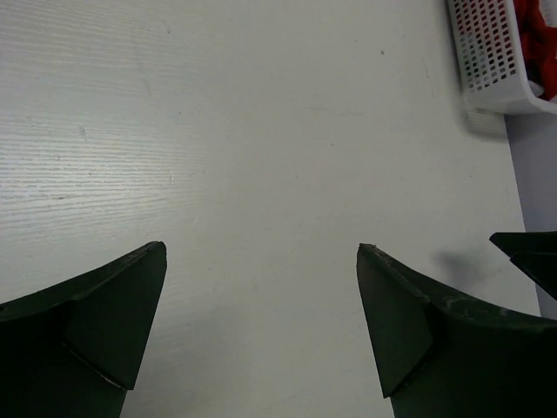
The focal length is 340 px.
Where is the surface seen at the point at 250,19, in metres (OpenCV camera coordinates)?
(-0.022, -0.199, 0.350)

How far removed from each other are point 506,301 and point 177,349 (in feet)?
1.960

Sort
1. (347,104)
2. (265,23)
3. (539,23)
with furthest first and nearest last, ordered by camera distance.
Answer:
(539,23)
(347,104)
(265,23)

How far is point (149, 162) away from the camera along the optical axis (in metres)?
0.274

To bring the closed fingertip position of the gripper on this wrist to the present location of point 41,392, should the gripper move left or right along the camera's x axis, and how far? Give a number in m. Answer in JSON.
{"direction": "left", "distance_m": 0.045}

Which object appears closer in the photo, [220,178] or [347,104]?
[220,178]

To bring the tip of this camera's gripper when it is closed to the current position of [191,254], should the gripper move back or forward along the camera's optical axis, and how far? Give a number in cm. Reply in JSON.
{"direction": "forward", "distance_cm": 13.5}

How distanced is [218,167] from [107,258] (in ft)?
0.393

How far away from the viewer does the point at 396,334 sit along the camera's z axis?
0.102 m

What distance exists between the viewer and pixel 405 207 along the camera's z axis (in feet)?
1.515

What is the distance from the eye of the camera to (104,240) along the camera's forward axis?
0.248 meters

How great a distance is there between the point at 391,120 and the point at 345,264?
0.219 meters

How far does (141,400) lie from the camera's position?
24.9cm

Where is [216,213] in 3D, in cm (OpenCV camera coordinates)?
(-4.9, 0.1, 30.2)

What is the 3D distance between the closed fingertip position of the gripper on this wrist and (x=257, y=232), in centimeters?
17.4

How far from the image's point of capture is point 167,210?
0.277m

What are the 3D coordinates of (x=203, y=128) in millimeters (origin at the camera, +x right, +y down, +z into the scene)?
(-61, -75, 305)

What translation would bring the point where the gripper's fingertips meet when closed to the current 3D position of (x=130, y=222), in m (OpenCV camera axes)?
(-0.102, -0.009, 0.111)

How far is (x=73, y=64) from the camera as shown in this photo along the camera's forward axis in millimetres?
250

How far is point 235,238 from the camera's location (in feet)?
1.016

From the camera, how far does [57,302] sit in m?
0.082

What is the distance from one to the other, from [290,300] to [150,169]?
178 millimetres

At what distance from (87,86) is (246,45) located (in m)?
0.162

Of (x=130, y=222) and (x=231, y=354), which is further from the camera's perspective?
(x=231, y=354)

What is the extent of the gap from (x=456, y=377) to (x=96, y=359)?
0.090m

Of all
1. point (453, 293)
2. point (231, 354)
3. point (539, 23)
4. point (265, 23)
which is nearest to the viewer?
point (453, 293)

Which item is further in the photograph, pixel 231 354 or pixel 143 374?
pixel 231 354
